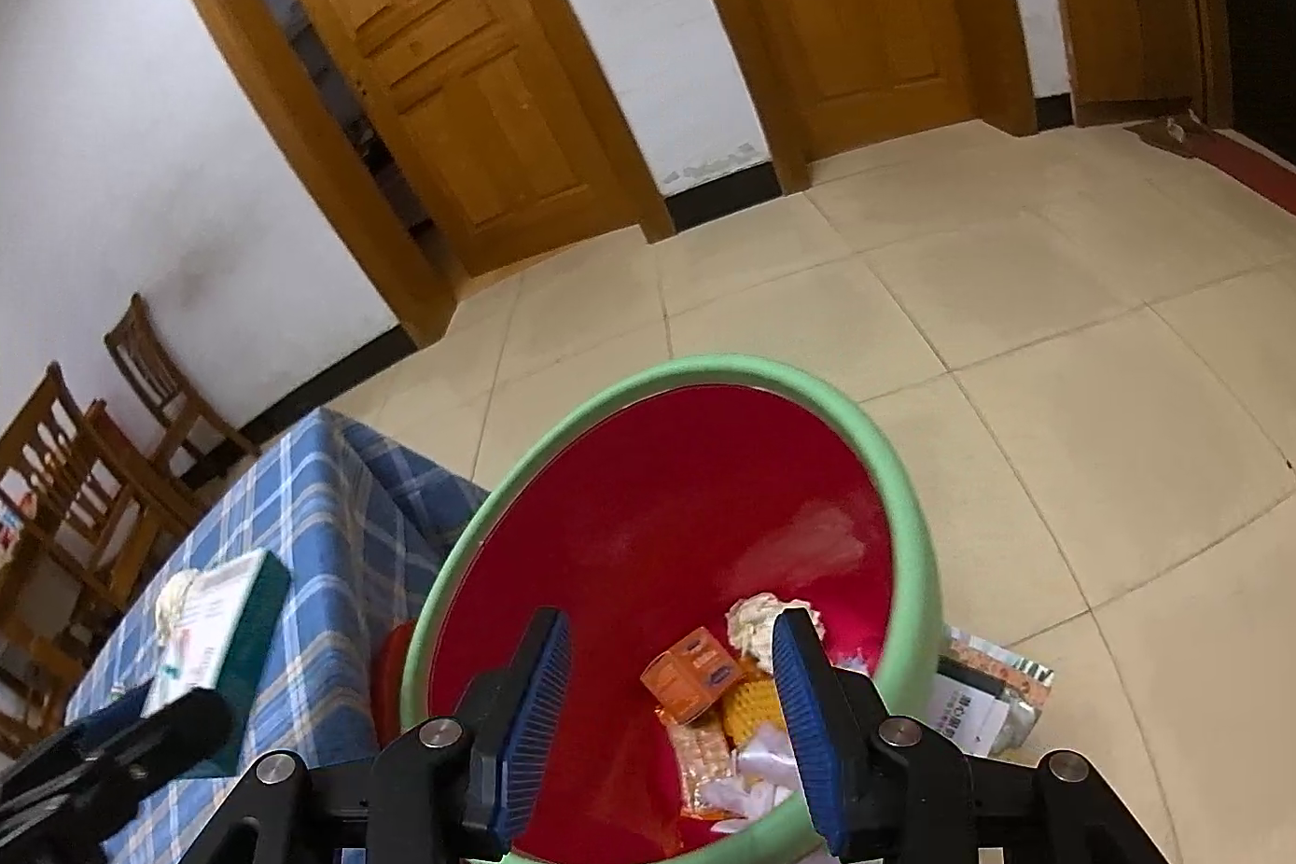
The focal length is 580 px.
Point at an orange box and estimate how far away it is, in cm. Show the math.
Location: (697, 671)
Edge pixels: (658, 702), (725, 648)
Apparent size = √((725 - 658)² + (702 - 648)²) = 86 px
True size ≈ 6.2 cm
Depth = focal length × true size / apparent size = 580 × 6.2 / 86 = 41.8 cm
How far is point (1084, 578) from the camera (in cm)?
61.5
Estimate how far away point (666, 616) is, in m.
0.41
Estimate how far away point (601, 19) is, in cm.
118.9
